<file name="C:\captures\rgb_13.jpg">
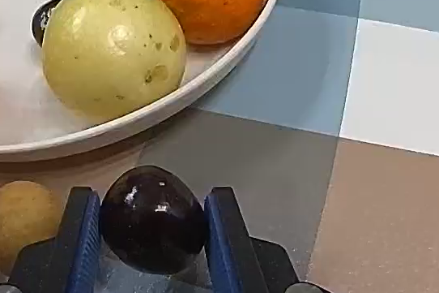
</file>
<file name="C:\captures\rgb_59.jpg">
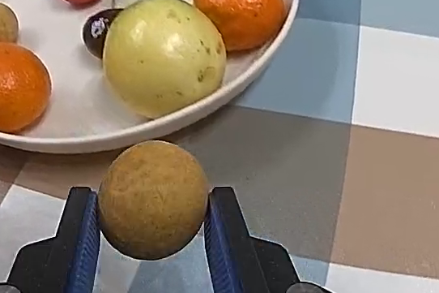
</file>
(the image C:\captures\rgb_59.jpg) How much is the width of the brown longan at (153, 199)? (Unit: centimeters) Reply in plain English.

The brown longan at (153, 199) measures 2.6 centimeters across.

